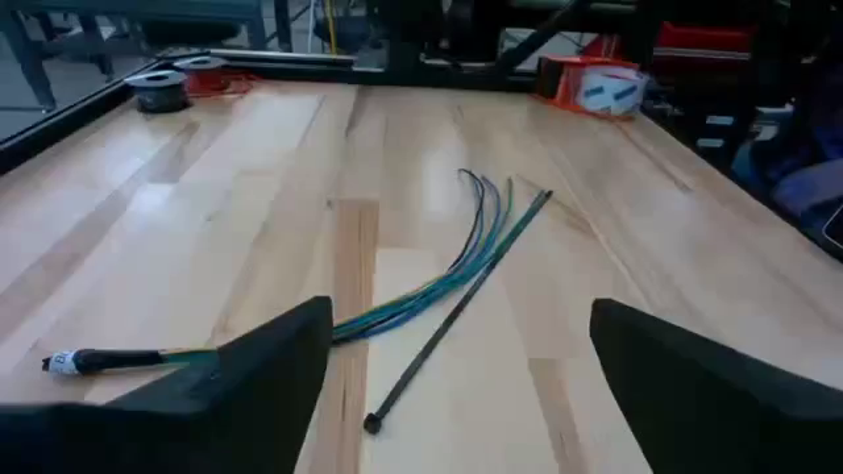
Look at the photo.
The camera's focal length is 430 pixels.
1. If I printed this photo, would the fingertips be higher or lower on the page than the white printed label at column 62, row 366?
Higher.
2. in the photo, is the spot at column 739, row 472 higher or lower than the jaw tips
Lower.
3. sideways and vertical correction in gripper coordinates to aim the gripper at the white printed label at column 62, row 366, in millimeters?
203 millimeters left / 83 millimeters down.
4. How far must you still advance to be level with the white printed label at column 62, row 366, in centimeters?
9.0 centimeters.
